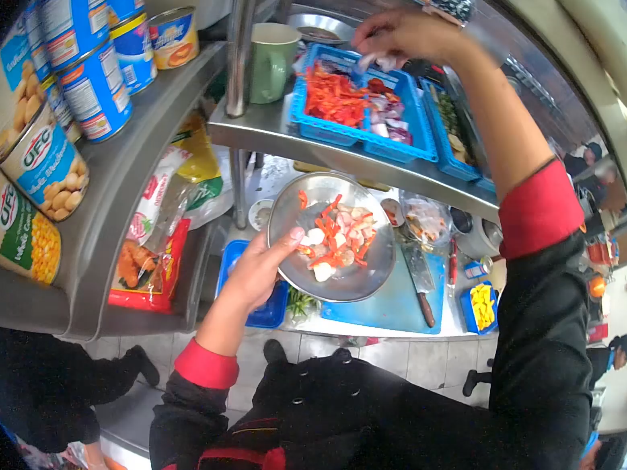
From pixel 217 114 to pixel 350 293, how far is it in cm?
33.8

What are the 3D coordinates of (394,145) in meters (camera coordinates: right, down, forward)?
(0.113, -0.126, 0.319)

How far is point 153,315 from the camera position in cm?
39.3

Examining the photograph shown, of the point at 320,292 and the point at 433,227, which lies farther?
the point at 433,227

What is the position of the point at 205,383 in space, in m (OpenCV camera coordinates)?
(-0.153, 0.203, 0.274)

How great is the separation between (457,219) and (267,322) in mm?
767

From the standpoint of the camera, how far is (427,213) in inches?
28.20

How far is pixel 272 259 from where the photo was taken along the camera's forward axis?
0.297m

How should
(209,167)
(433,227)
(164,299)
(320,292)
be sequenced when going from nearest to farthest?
(320,292), (164,299), (209,167), (433,227)

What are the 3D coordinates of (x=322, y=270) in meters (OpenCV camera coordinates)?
(0.013, 0.049, 0.340)

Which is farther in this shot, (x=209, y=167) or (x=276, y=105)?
(x=209, y=167)

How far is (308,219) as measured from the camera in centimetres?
38.0

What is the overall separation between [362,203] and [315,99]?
0.186 m

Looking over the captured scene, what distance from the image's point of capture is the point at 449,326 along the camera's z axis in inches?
31.01

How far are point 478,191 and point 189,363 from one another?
1.963 feet

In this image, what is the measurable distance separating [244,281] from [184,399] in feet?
0.709

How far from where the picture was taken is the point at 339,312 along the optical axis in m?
0.708

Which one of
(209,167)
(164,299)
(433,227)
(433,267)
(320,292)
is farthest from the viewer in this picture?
(433,267)

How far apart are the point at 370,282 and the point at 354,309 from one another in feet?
1.285

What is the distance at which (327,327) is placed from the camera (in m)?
0.700

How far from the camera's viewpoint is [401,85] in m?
0.421

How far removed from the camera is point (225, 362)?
0.307 meters
